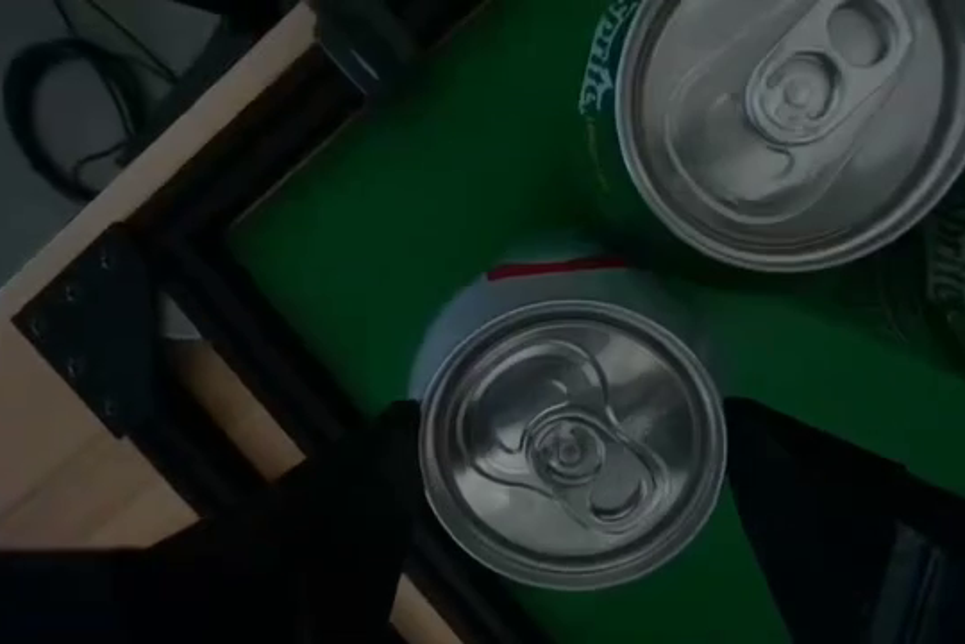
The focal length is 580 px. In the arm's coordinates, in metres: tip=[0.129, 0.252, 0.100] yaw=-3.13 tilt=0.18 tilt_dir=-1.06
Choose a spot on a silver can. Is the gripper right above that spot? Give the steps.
Silver can: at (572, 444)
Going straight down, the gripper lands at: (567, 428)
Offset right in the image: about 0.001 m
Offset up in the image: about 0.000 m
Image right, in the arm's axes = (cos(yaw), sin(yaw)) = (cos(-3.13), sin(-3.13)) = (-1.000, -0.012)
Image up, in the arm's axes = (-sin(yaw), cos(yaw)) = (0.012, -1.000)
Move = offset right * image right + offset up * image up = 0.001 * (-1.000, -0.012) + 0.000 * (0.012, -1.000) = (-0.001, 0.000) m
Goal = tip + move = (0.129, 0.252) + (-0.001, 0.000) = (0.128, 0.252) m
Length of the move = sqrt((-0.001)^2 + 0.000^2) = 0.001 m
Lined up (within 0.02 m)? 0.001 < 0.02, so yes
